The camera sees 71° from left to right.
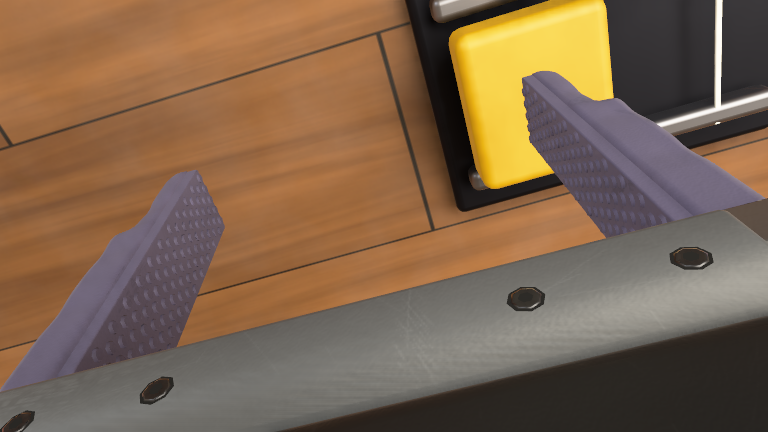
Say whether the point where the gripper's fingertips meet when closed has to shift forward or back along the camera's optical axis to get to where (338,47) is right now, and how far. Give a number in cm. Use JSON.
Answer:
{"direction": "forward", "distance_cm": 9.0}

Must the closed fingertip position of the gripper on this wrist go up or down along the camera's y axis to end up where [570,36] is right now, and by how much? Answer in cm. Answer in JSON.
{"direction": "up", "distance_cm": 5.4}

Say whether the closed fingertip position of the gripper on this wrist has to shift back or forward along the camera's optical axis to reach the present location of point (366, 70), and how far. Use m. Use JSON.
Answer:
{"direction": "forward", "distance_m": 0.096}

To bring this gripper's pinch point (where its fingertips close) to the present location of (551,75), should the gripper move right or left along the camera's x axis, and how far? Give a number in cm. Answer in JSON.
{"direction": "right", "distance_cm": 5.8}

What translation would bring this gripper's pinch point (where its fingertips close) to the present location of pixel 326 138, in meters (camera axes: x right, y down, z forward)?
(-0.025, -0.022, 0.112)

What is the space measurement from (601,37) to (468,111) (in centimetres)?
6.2

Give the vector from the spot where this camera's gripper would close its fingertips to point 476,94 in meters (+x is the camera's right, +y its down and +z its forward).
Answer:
(0.047, -0.032, 0.050)

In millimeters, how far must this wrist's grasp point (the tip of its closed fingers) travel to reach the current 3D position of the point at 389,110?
113

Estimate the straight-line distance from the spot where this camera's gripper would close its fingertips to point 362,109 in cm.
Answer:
11.2

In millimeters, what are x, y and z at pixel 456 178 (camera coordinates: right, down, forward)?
(40, -21, 302)

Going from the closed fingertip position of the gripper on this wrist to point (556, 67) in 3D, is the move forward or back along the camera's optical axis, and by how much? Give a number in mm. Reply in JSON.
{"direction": "forward", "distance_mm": 47}

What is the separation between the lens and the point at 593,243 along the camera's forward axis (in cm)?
7.5

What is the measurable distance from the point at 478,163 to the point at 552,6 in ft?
0.243

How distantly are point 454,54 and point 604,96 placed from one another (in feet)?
0.227

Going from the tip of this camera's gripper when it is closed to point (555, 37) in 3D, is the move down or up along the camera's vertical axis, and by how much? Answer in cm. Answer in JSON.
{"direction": "up", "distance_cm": 5.4}

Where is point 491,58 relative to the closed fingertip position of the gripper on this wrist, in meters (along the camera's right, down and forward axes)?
(0.052, -0.046, 0.043)

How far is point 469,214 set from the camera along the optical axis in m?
0.324

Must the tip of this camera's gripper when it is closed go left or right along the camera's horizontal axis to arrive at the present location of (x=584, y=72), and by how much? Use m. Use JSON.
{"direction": "right", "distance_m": 0.093}

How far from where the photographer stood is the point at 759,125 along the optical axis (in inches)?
11.70

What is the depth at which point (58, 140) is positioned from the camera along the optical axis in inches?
11.35
